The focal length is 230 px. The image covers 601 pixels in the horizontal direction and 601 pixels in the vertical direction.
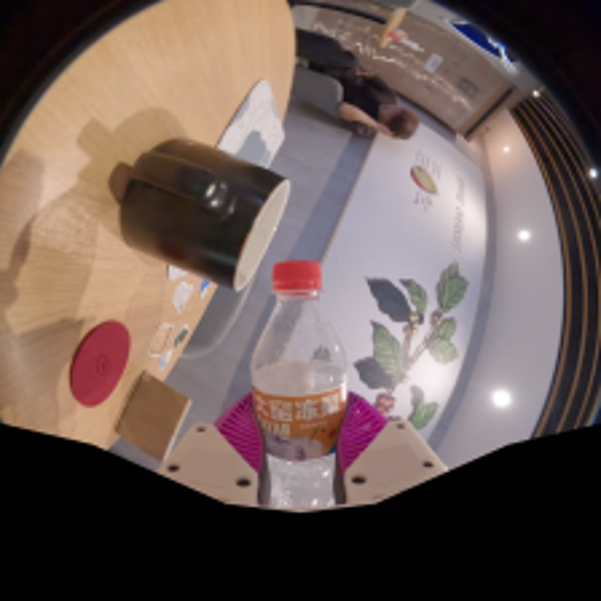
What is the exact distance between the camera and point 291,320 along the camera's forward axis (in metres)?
0.12

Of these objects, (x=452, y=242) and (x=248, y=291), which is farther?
(x=452, y=242)

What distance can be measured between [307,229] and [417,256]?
0.69 m

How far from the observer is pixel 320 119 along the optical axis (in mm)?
1369

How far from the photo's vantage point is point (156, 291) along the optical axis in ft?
0.71

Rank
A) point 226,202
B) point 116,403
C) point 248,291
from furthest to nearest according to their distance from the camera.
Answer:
1. point 248,291
2. point 116,403
3. point 226,202

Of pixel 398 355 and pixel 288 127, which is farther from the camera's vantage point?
pixel 288 127

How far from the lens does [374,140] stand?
53.84 inches

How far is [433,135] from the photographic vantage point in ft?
4.96

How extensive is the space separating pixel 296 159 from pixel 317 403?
4.992ft

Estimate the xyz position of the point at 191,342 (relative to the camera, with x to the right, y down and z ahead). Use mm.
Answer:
(-415, 162, 820)

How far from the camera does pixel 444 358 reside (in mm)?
1276

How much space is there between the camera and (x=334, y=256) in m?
1.22

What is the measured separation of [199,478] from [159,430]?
22.1 centimetres

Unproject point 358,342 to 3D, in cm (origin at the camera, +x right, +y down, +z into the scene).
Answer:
(30.2, 22.3, 119.8)

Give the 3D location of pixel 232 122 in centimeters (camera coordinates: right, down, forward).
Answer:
(-6.8, -17.6, 17.5)

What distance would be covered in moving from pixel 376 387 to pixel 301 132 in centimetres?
170.8

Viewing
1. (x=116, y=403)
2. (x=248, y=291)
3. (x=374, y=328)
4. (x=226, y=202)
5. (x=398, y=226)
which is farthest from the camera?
(x=398, y=226)

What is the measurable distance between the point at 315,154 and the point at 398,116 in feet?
2.22

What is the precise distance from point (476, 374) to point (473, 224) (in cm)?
118.9

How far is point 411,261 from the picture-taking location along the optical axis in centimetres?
129.2

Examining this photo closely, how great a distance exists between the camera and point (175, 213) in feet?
0.34

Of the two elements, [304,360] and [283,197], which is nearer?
[304,360]
